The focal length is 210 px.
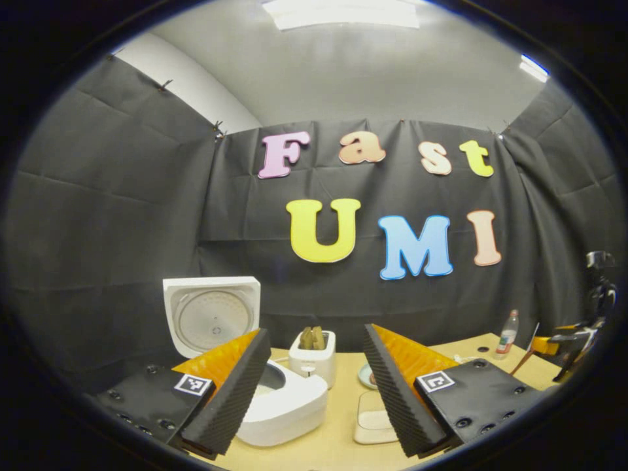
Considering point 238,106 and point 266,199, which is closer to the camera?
point 266,199

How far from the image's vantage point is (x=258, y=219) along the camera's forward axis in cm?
104.1

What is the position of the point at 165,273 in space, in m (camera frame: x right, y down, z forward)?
(-0.718, 0.204, 0.812)

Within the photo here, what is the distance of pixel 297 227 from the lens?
98.0cm

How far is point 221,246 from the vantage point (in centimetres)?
104.4

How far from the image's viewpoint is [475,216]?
0.771 m

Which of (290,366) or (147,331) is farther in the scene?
(147,331)

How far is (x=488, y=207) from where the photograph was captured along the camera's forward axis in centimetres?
75.5

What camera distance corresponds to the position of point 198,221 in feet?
3.557

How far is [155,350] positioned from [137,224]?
0.664 meters

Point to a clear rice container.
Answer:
(373, 418)

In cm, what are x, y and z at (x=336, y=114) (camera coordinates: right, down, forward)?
(31.6, -190.9, 244.6)

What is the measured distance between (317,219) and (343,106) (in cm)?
229.0

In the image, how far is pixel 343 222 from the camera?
0.940 meters

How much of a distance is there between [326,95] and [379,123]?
1.676 m

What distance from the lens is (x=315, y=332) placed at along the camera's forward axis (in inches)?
24.72

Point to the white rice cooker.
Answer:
(285,405)

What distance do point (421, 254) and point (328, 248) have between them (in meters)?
0.418

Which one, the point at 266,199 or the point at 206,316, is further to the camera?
the point at 266,199
